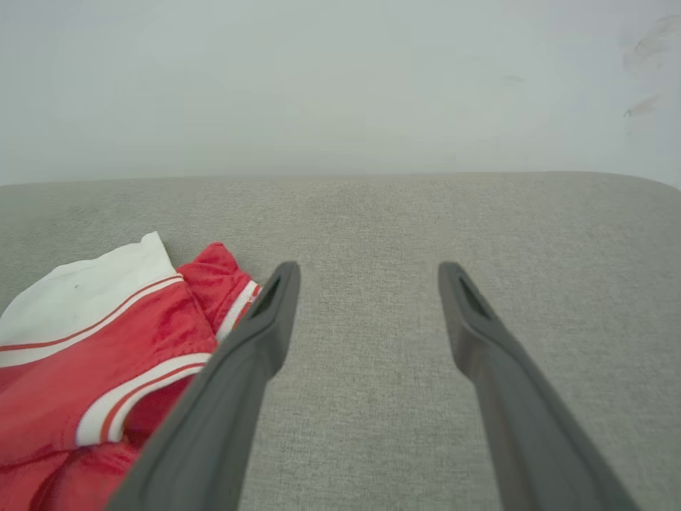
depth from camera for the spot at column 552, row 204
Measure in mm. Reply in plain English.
The distance from the camera to the spot at column 552, row 204 is 336 millimeters.

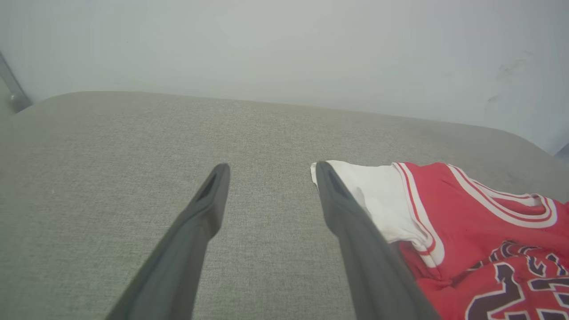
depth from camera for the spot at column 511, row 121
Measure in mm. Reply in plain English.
The distance from the camera to the spot at column 511, row 121 is 705 millimeters.

